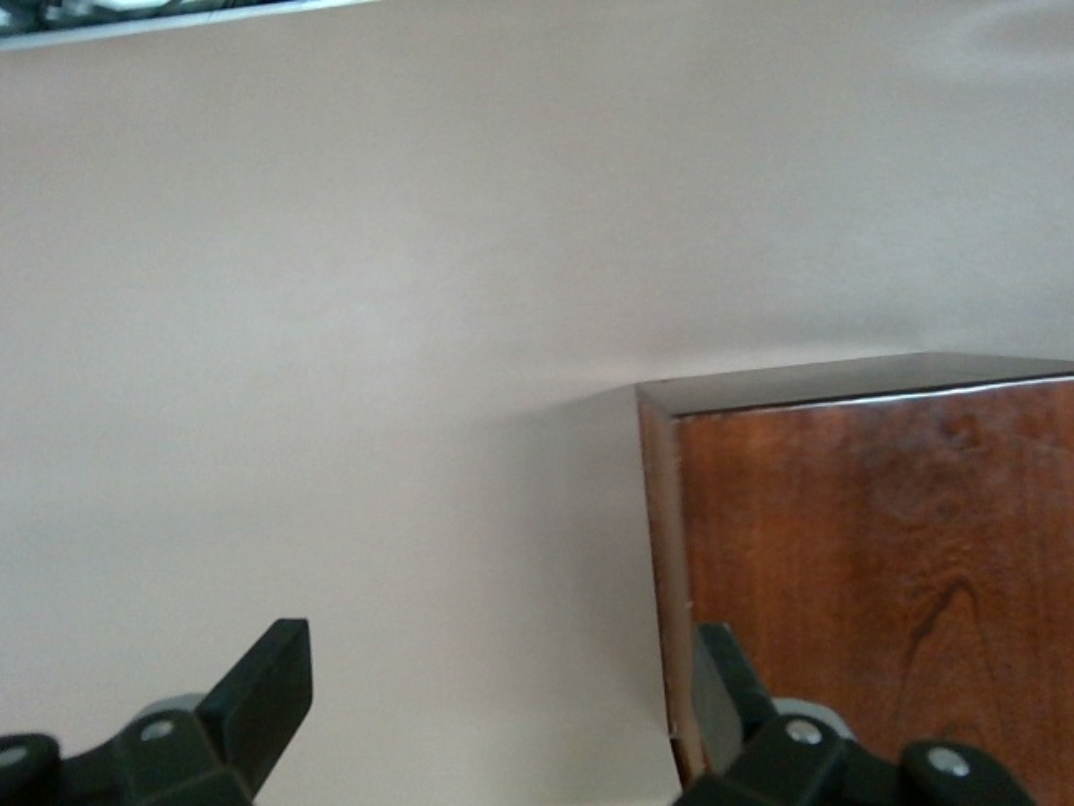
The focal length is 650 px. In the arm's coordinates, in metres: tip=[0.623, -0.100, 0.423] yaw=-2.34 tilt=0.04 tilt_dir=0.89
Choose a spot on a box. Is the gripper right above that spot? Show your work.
Box: pixel (871, 554)
Going straight down, the gripper lands at: (552, 434)
Gap right in the image ≈ 0.193 m
Gap up in the image ≈ -0.047 m
Image right, in the arm's axes = (cos(yaw), sin(yaw)) = (cos(-2.34), sin(-2.34)) = (-0.696, -0.718)
Image up, in the arm's axes = (-sin(yaw), cos(yaw)) = (0.718, -0.696)
Move = gap right × image right + gap up × image up = 0.193 × (-0.696, -0.718) + (-0.047) × (0.718, -0.696) = (-0.168, -0.106) m
Goal = tip + move = (0.623, -0.100) + (-0.168, -0.106) = (0.455, -0.206) m
Distance to move = √((-0.168)² + (-0.106)²) = 0.199 m
Lined up (within 0.02 m)? 0.199 ≥ 0.02, so no
